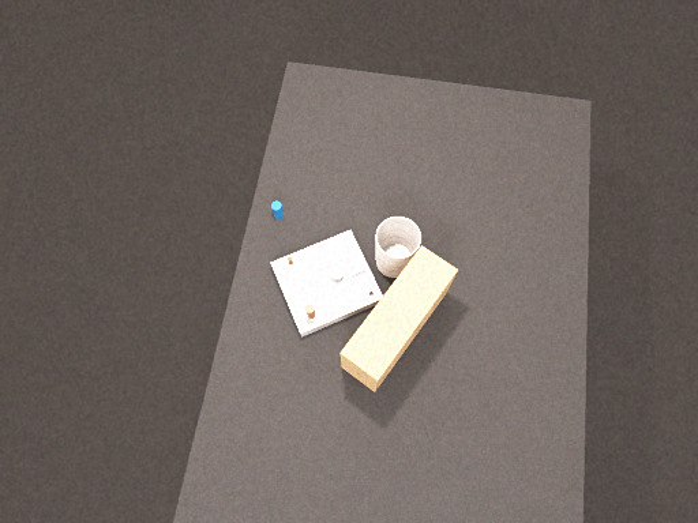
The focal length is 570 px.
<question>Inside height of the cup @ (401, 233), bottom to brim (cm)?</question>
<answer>10.1 cm.</answer>
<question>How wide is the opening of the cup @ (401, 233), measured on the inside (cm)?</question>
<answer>6.8 cm.</answer>
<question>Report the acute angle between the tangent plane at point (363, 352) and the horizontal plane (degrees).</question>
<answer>0°.</answer>
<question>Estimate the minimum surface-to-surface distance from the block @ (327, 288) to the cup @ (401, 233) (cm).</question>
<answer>1.6 cm.</answer>
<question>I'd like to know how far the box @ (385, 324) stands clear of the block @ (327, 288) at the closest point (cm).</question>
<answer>1.1 cm.</answer>
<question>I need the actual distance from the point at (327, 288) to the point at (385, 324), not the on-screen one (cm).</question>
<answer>16.2 cm.</answer>
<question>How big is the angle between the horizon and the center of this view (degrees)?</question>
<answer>69°.</answer>
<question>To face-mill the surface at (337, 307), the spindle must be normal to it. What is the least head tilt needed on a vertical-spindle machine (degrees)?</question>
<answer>1°.</answer>
